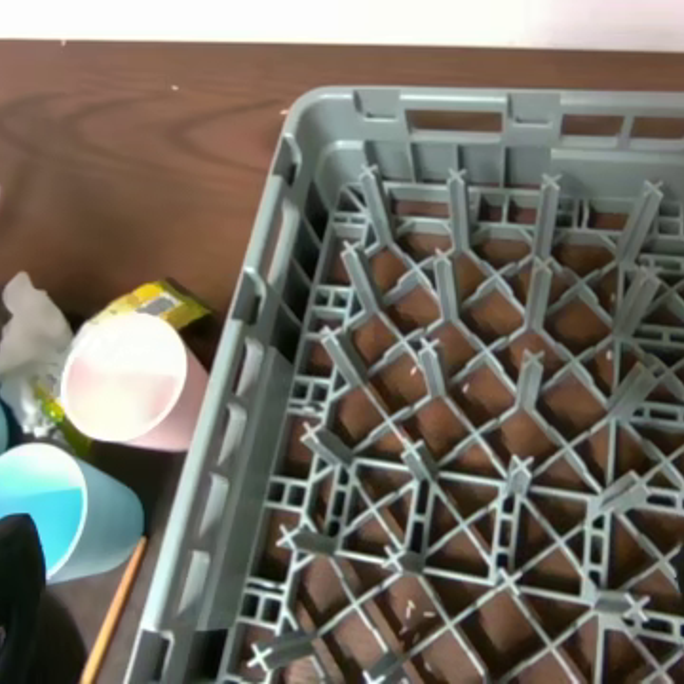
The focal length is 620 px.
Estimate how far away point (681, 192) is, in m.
0.40
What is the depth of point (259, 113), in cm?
52.8
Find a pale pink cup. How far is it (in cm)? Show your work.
Location: (133, 380)
Edge pixels: (123, 442), (145, 314)
Apparent span = sqrt((145 - 123)^2 + (442 - 314)^2) = 130 px
Physical span ≈ 7.6 cm
Distance = focal length * physical span / apparent span = 620 * 7.6 / 130 = 36.2 cm
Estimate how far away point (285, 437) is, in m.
0.40
